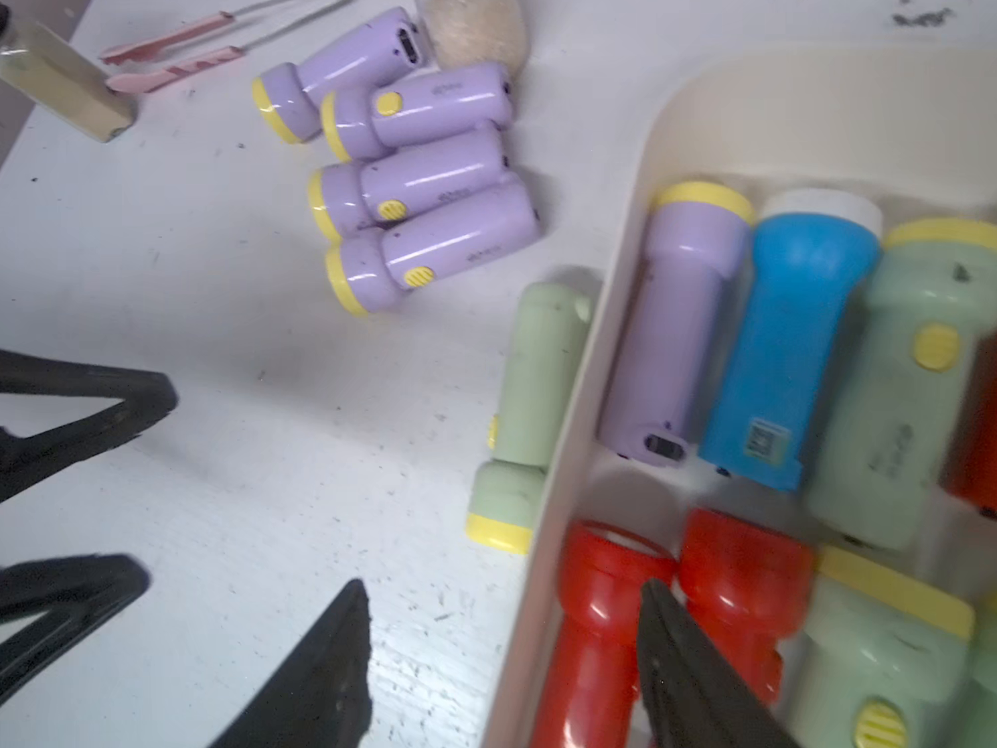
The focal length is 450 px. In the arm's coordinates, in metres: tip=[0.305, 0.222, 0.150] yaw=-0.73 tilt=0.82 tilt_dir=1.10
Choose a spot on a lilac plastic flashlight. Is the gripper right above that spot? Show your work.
Lilac plastic flashlight: at (702, 217)
Where the gripper would land: (570, 557)
Gap right in the image ≈ 0.065 m
Gap up in the image ≈ 0.132 m
Image right, in the arm's axes = (cos(yaw), sin(yaw)) = (cos(-0.73), sin(-0.73)) = (0.745, -0.667)
Image up, in the arm's axes = (-sin(yaw), cos(yaw)) = (0.667, 0.745)
Move = gap right × image right + gap up × image up = 0.065 × (0.745, -0.667) + 0.132 × (0.667, 0.745) = (0.136, 0.055) m
Goal = tip + move = (0.305, 0.222) + (0.136, 0.055) = (0.441, 0.277) m
Length of the move = √(0.136² + 0.055²) = 0.147 m
Lined up (within 0.02 m)? 0.147 ≥ 0.02, so no
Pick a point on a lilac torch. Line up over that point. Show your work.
Lilac torch: at (357, 195)
Where the gripper would land: (570, 557)
Gap right in the image ≈ -0.122 m
Gap up in the image ≈ 0.184 m
Image right, in the arm's axes = (cos(yaw), sin(yaw)) = (cos(-0.73), sin(-0.73)) = (0.745, -0.667)
Image up, in the arm's axes = (-sin(yaw), cos(yaw)) = (0.667, 0.745)
Move = gap right × image right + gap up × image up = -0.122 × (0.745, -0.667) + 0.184 × (0.667, 0.745) = (0.032, 0.218) m
Goal = tip + move = (0.305, 0.222) + (0.032, 0.218) = (0.337, 0.440) m
Length of the move = √(0.032² + 0.218²) = 0.220 m
Lined up before moving (within 0.02 m)? 0.220 ≥ 0.02, so no
